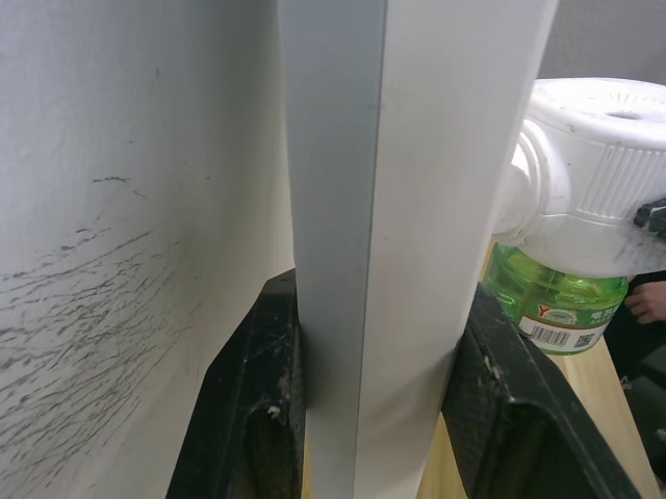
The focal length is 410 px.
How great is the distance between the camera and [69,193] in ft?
0.23

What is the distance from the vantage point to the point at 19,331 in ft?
0.22

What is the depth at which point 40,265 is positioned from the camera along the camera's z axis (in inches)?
2.68

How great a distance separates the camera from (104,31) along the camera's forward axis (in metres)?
0.07

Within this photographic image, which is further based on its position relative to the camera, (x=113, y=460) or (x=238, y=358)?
(x=113, y=460)

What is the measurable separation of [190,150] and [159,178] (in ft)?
0.04

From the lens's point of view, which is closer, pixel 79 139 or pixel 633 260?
pixel 79 139

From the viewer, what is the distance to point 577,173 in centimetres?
9.4

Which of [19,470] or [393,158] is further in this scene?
[19,470]

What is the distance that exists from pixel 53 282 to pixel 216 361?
34 millimetres

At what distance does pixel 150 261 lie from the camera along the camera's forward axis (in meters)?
0.10

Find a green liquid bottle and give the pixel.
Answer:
[552,297]

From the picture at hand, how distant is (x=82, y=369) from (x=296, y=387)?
0.05 metres

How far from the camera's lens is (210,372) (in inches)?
2.50

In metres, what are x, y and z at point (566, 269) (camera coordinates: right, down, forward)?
(0.063, 0.006, 0.109)

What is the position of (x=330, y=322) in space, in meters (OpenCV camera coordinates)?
(-0.001, 0.012, 0.064)

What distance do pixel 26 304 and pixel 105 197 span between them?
0.92 inches

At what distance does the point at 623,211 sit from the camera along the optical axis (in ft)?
0.30
